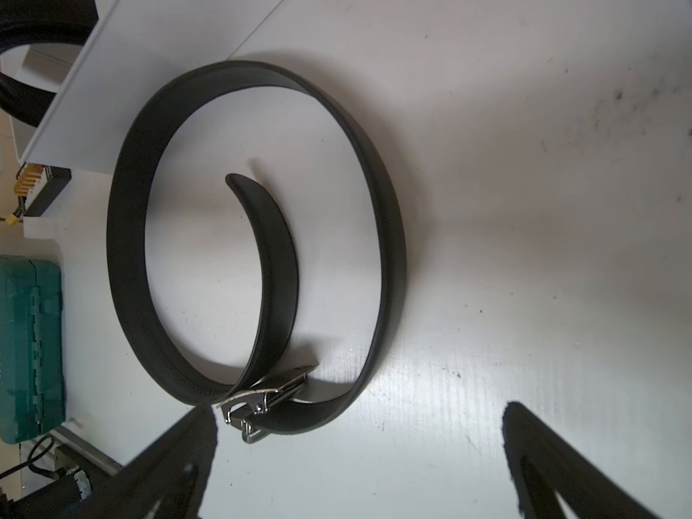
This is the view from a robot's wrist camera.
I'm trying to tell which is farther from the camera, the surface at column 382, row 146 or the looped belt at column 128, row 234. -> the looped belt at column 128, row 234
Is the surface at column 118, row 457 further away from the camera than the surface at column 387, row 325? -> yes
The looped belt at column 128, row 234 from the surface at column 358, row 133, distance? No need to be exact. -> about 28 cm
For this image, is the surface at column 627, row 88 less than 20 cm away from the camera? -> yes
Tell me the distance from the viewpoint to the surface at column 358, row 133. No need to be exact. -> about 18 cm
Find the depth of the surface at column 358, row 258. No need to be exact. -> about 19 cm
From where this photo was taken, how far away is the surface at column 504, row 193? No need to be exact. -> about 15 cm
